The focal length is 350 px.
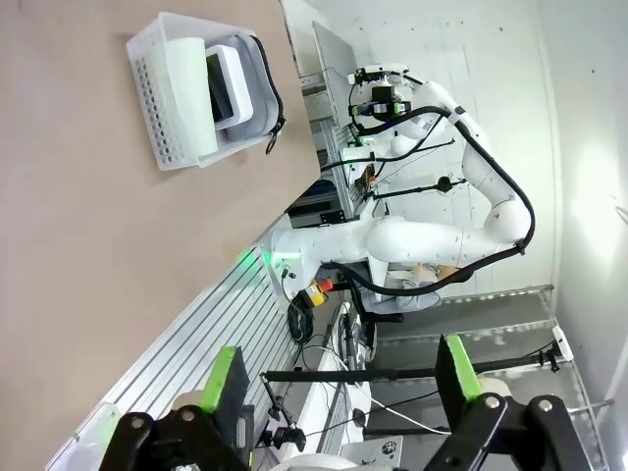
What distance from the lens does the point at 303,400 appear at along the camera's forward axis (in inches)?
34.12

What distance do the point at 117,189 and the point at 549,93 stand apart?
398.7cm

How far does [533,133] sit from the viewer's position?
10.417 ft

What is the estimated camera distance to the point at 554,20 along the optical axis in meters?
2.194

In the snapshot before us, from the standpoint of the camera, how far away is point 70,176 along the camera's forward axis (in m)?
0.302

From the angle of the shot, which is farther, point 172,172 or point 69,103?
point 172,172

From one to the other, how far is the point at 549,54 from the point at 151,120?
379.3 centimetres

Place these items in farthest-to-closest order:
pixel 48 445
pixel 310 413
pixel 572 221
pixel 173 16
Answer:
pixel 572 221
pixel 310 413
pixel 173 16
pixel 48 445

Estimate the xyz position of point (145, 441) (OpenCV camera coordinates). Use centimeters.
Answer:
(-4.9, 5.3, 8.2)

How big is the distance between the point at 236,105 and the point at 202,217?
188 millimetres

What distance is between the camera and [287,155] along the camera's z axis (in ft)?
2.875

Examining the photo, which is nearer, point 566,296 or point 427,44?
point 427,44

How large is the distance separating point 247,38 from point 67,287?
48.7 cm

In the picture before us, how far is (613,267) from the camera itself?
2247 millimetres

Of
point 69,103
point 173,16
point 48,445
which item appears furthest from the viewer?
point 173,16

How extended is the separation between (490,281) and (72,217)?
4.543m

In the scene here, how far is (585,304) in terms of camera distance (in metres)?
2.920

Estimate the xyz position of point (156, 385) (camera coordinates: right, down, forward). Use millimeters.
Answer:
(-286, 229, 542)

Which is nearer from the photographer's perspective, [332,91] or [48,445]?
[48,445]

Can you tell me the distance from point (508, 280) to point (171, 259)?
14.708 ft

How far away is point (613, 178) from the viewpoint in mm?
2048

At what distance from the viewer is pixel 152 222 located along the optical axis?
0.422m

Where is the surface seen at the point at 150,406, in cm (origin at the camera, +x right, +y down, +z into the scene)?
(-29.0, 26.1, 51.7)
